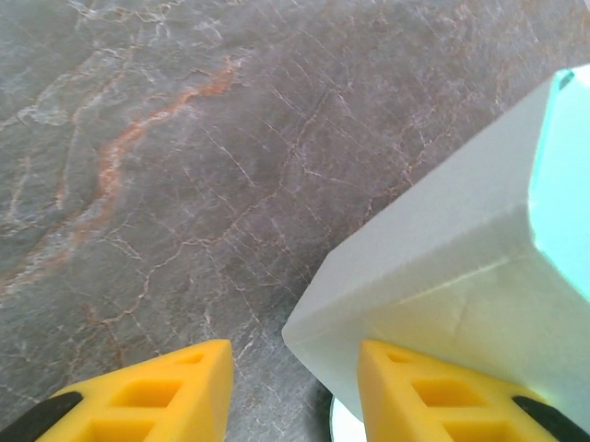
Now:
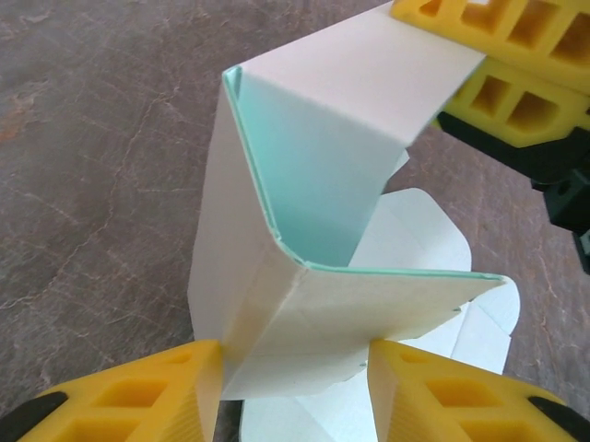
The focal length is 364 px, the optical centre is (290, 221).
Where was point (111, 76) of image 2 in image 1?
[301, 58]
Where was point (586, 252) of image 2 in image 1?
moved
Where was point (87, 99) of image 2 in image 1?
[279, 74]
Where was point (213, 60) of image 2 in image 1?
[383, 65]
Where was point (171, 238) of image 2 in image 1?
[322, 223]
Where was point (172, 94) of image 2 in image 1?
[346, 89]
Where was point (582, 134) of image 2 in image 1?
out of view
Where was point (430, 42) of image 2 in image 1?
out of view
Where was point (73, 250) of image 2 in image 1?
[246, 208]
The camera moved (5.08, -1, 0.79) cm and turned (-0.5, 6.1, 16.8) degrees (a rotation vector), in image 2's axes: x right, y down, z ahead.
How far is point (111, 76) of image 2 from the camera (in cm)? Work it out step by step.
In image 1: (301, 58)
Lens distortion: small
With the camera's turn undone = (301, 58) rotated by (0.5, -6.1, -16.8) degrees = (214, 62)
Parallax in x = 214 - 111 = 103 px
Pixels from centre = 214 - 290 = -76 px
Depth = (focal length × move right - pixels from centre × move ahead) / parallax = (364 × 5.08 - (-76) × 0.79) / 103 = (1849.12 - (-60.04)) / 103 = 1909.16 / 103 = 18.5 cm
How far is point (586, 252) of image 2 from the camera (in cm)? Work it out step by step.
In image 1: it moved, so can't triangulate
Estimated depth ≈ 12.0 cm
